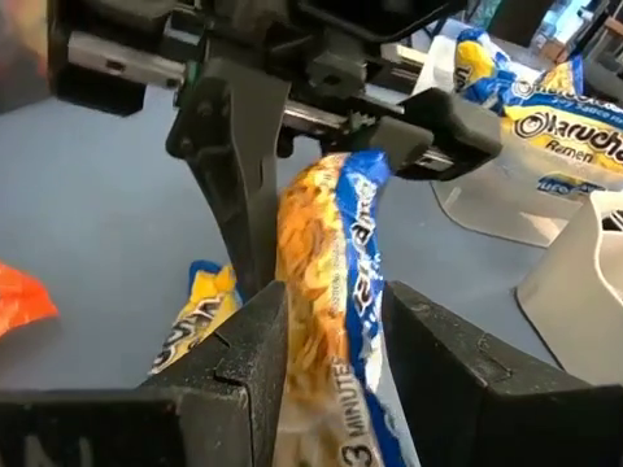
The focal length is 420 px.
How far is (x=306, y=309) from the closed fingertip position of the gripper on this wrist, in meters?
0.01

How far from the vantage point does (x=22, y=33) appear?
233mm

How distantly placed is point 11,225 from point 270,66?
143 mm

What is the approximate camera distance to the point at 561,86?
31.9 cm

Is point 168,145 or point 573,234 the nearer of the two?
point 168,145

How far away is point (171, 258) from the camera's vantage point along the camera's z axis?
0.697ft

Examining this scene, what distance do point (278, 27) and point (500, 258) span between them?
0.786 feet

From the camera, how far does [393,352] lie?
9.6cm

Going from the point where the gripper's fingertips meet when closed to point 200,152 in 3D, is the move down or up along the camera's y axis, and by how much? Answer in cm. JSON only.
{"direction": "up", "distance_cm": 4.7}

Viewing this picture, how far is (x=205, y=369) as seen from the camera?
0.208 ft

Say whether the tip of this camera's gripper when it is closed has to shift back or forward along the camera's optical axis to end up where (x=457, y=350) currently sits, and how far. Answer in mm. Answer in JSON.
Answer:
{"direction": "back", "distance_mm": 40}

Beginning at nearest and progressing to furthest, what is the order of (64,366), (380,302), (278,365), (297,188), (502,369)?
(502,369) → (278,365) → (380,302) → (297,188) → (64,366)

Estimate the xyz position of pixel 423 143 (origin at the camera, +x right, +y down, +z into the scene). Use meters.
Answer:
(0.046, -0.037, 0.176)

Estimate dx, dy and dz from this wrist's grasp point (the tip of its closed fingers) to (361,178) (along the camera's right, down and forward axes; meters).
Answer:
(0.007, -0.036, 0.028)

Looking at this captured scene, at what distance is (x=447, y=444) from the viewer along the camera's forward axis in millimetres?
72

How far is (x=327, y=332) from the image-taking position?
0.346 feet

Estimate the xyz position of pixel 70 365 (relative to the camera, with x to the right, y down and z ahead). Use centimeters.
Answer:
(-9.2, 5.0, 16.0)

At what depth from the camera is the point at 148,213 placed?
22.9 cm

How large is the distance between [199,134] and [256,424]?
112 millimetres

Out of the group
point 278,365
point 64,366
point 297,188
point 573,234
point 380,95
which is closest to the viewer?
point 278,365

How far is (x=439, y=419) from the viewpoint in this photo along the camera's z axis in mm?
74

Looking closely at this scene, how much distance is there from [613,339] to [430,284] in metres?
0.10

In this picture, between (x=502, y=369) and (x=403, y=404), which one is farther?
(x=403, y=404)

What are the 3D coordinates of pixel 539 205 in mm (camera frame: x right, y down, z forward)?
(163, -20, 305)

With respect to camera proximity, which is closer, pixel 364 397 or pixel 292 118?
pixel 364 397

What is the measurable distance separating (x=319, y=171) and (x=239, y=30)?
0.185 feet

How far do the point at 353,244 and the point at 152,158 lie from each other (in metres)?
0.18
